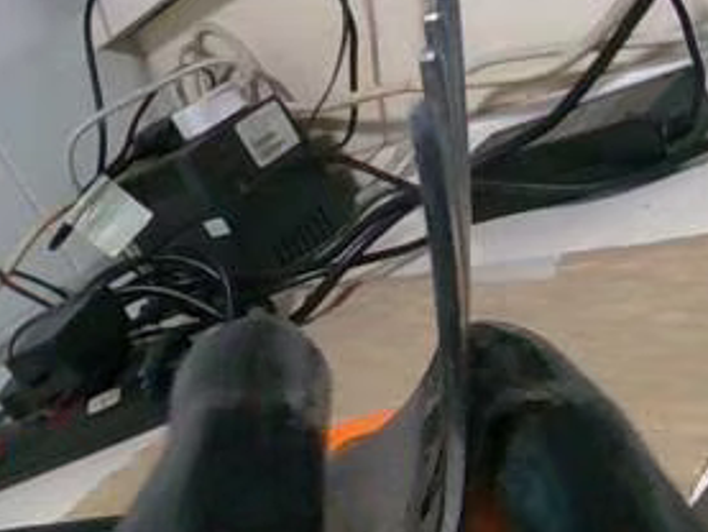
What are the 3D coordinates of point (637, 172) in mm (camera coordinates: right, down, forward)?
(133, -44, 495)

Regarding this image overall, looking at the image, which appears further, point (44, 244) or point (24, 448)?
point (44, 244)

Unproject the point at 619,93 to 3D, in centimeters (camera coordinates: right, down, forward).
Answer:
(13.3, -8.7, 52.7)

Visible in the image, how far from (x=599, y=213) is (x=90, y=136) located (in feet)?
1.697

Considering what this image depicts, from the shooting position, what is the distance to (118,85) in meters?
0.891

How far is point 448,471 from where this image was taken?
8.0cm

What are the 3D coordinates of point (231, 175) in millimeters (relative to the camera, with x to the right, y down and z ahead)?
(-84, -61, 691)

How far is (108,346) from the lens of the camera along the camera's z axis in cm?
60.1

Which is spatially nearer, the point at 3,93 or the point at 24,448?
the point at 24,448

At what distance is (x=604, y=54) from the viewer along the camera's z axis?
484mm

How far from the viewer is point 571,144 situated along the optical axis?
20.44 inches

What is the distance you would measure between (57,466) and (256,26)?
0.353 meters

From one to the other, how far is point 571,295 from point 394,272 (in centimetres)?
17.4

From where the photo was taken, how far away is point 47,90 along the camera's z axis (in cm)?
86.6

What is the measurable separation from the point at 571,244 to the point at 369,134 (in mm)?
275

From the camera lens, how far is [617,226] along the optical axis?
0.468 meters

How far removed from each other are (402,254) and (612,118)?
0.149 metres

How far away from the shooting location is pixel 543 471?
7.3 cm

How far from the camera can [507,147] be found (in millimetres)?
546

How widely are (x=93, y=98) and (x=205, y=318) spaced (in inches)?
13.33
